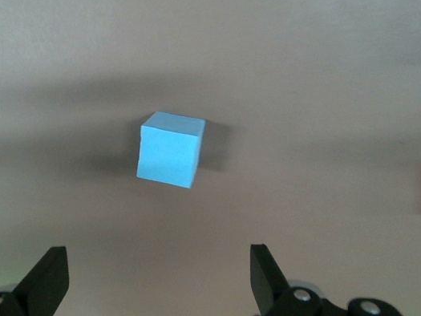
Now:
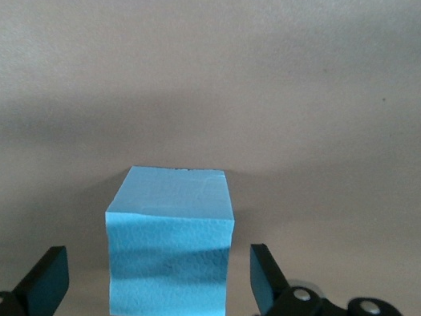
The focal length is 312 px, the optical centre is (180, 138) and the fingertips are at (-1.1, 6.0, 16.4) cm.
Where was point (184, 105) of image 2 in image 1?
[187, 82]
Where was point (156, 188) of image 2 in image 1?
[167, 120]
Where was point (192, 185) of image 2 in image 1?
[185, 123]
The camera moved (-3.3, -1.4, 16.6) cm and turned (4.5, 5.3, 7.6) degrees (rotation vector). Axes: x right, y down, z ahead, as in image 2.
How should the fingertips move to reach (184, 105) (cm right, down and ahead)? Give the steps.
Same point in image 1: (187, 82)
Lens distortion: small
Without the rotation = (187, 82) rotated by (-4.5, -5.3, -7.6) degrees = (152, 108)
Parallax in x = 152 - 184 = -32 px
Pixels from centre = 152 - 180 = -28 px
Depth = (focal length * move right - pixels from centre * move ahead) / parallax = (312 * (-3.3) - (-28) * 16.6) / (-32) = (-1029.6 - (-464.8)) / (-32) = -564.8 / (-32) = 17.6 cm
Right of the camera = (x - centre x) * depth / focal length = (184 - 180) * 17.6 / 312 = 0.2 cm
Down from the camera = (y - centre y) * depth / focal length = (105 - 138) * 17.6 / 312 = -1.9 cm
From the fingertips = (right, down, depth) - fingertips = (0.2, -1.9, 17.6) - (-1.1, 6.0, 16.4) = (1.3, -7.9, 1.2) cm
Between the fingers? no
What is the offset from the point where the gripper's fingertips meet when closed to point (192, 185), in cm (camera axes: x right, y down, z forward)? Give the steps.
Same point in image 1: (185, 123)
Lens distortion: small
Without the rotation = (185, 123) rotated by (-4.5, -5.3, -7.6) degrees = (156, 149)
Parallax in x = 156 - 192 = -36 px
Pixels from centre = 156 - 180 = -24 px
Depth = (focal length * move right - pixels from centre * move ahead) / parallax = (312 * (-3.3) - (-24) * 16.6) / (-36) = (-1029.6 - (-398.4)) / (-36) = -631.2 / (-36) = 17.5 cm
Right of the camera = (x - centre x) * depth / focal length = (192 - 180) * 17.5 / 312 = 0.7 cm
Down from the camera = (y - centre y) * depth / focal length = (185 - 138) * 17.5 / 312 = 2.6 cm
From the fingertips = (right, down, depth) - fingertips = (0.7, 2.6, 17.5) - (-1.1, 6.0, 16.4) = (1.8, -3.4, 1.1) cm
Between the fingers? no
